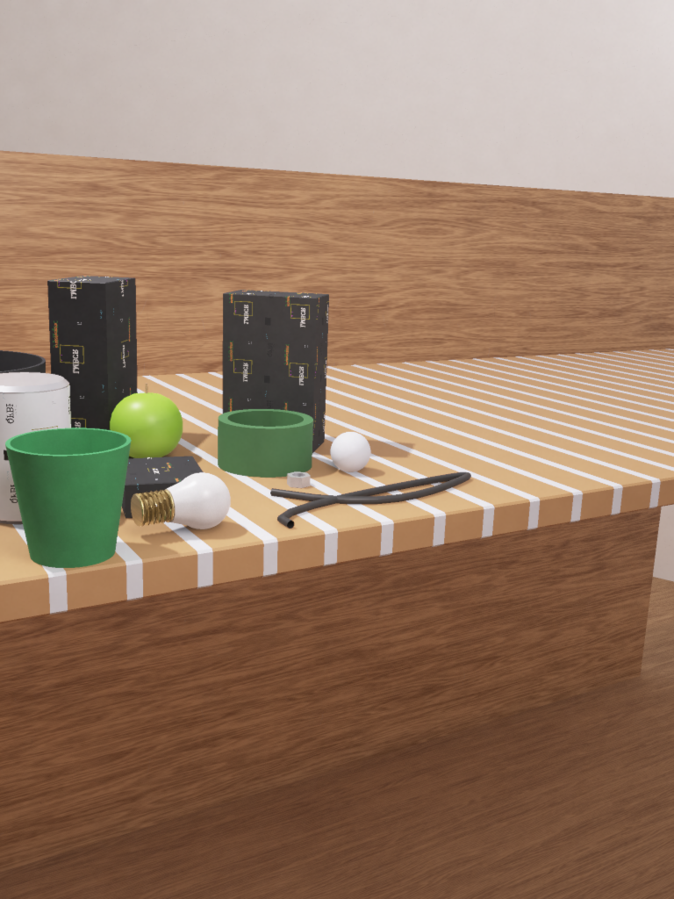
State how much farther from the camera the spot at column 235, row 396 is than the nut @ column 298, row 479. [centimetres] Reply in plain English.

Estimated 12.9 cm.

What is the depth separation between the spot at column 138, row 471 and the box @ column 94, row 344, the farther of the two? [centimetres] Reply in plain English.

I'd say 14.4 cm.

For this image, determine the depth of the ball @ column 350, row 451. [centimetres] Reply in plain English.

Around 88.4 cm.

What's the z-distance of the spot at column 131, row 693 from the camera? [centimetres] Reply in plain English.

About 153.2 cm.

